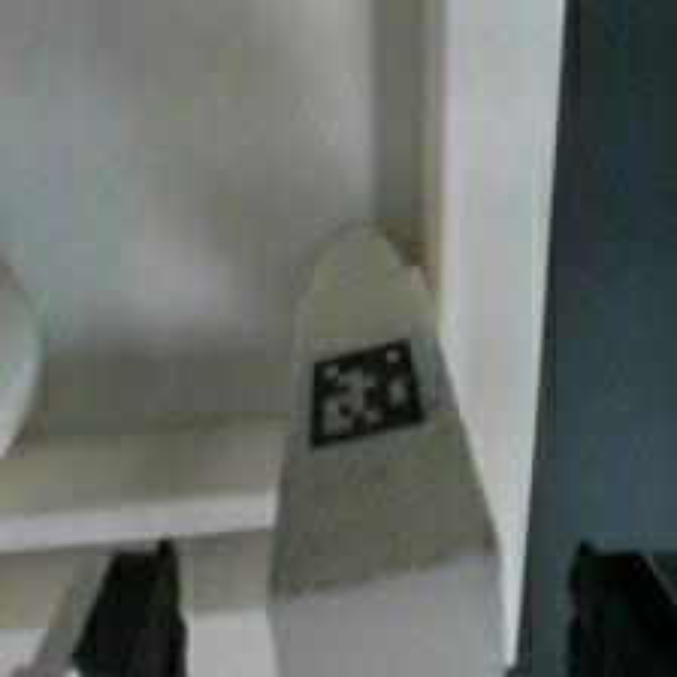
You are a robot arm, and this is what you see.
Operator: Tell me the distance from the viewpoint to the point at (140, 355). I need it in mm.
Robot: 153 mm, roughly.
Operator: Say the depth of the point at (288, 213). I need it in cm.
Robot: The camera is 14.6 cm from the point at (288, 213).
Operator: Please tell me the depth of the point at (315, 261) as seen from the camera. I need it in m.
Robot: It's about 0.149 m away.
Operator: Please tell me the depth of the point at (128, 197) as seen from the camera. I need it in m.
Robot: 0.143 m or so.
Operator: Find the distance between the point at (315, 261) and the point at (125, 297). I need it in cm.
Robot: I'd say 6.0 cm.
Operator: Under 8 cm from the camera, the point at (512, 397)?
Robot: No.
